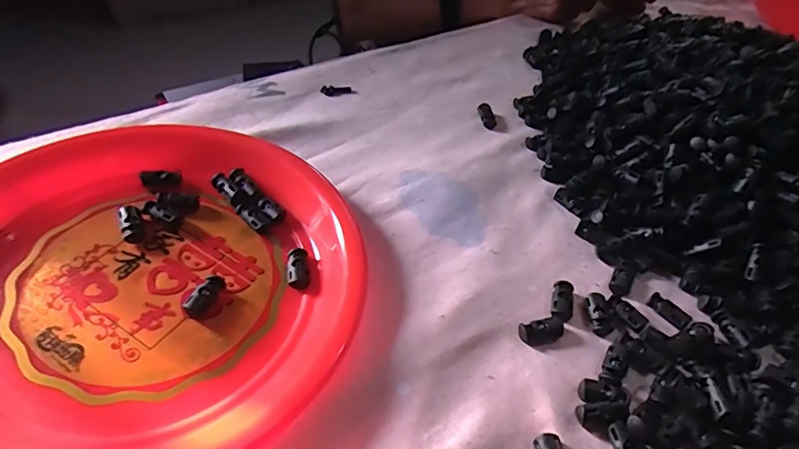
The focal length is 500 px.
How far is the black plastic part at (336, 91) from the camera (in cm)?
48.5
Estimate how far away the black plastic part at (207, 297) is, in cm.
30.3
